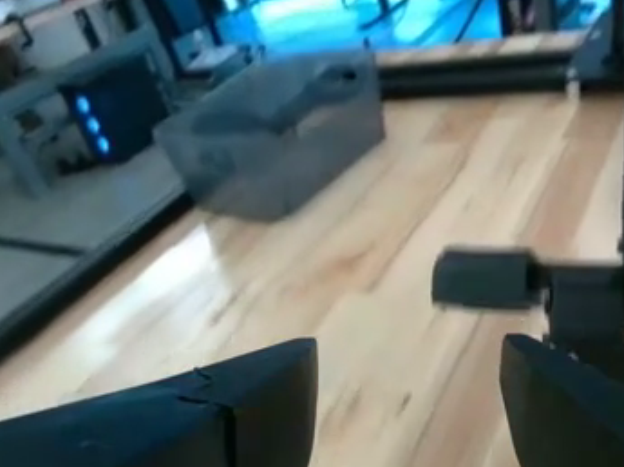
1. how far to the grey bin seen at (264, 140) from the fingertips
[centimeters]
38.5
